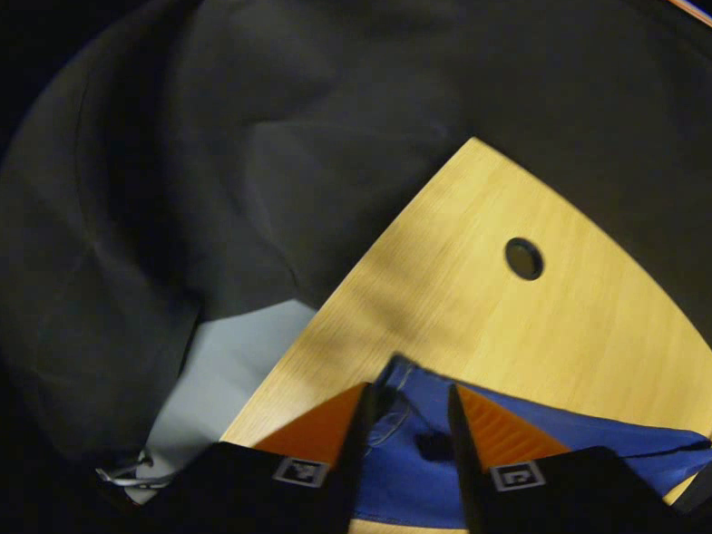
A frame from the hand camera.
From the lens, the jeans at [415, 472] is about 0.18 meters away.
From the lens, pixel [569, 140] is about 0.22 meters away.
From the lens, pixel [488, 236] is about 0.28 meters away.
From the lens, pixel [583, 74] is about 0.14 meters away.
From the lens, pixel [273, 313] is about 1.00 meters away.
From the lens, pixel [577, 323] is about 0.25 meters away.
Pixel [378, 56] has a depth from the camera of 0.26 meters.
